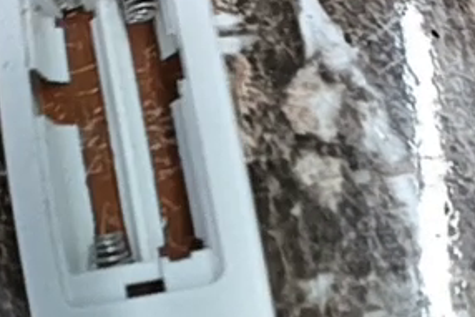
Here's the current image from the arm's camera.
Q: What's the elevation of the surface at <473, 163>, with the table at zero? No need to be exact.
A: 0 inches.
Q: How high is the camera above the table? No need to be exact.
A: 4 inches.
